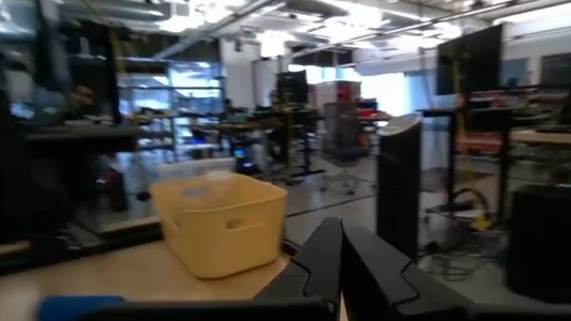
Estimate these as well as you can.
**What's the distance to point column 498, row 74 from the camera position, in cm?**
It's 210.8 centimetres away.

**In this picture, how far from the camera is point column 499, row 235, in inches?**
Somewhere near 83.3 inches.

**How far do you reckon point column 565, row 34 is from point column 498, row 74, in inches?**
Estimated: 139.1 inches.

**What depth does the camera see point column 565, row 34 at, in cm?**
The depth is 443.3 centimetres.

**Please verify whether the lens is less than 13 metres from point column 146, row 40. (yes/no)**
Yes.

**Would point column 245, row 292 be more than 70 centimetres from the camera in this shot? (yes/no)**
No.

